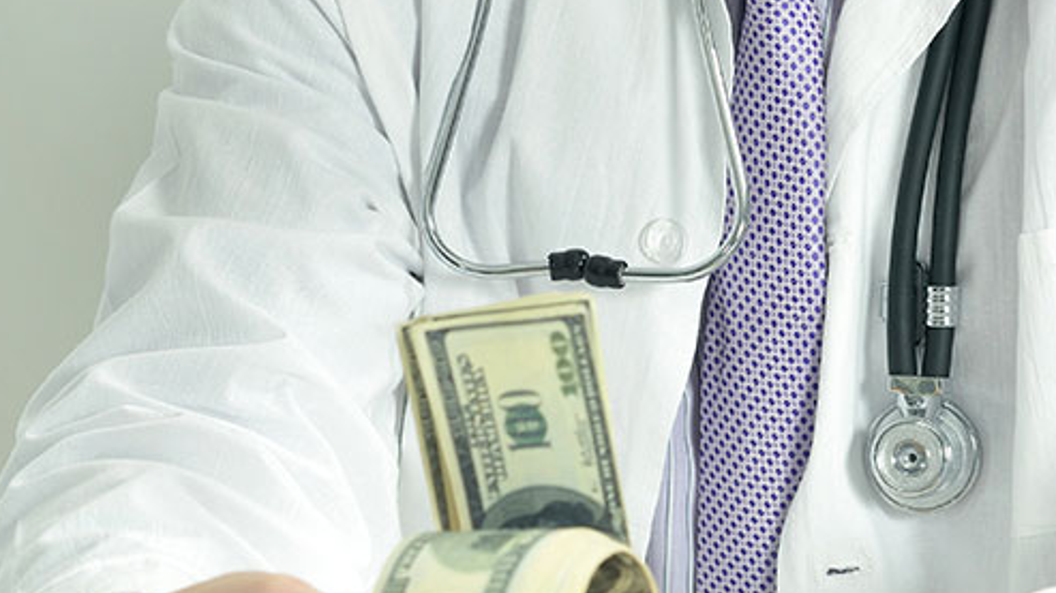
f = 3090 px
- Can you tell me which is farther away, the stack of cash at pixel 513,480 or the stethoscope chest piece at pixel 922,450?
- The stethoscope chest piece.
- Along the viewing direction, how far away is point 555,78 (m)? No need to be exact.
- Around 1.42 meters.
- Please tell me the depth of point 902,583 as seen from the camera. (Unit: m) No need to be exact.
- Around 1.37 meters.
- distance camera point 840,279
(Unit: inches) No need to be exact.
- Around 53 inches.
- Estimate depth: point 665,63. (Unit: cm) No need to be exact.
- Around 139 centimeters.
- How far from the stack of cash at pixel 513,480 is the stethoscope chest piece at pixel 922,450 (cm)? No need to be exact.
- Around 42 centimeters.
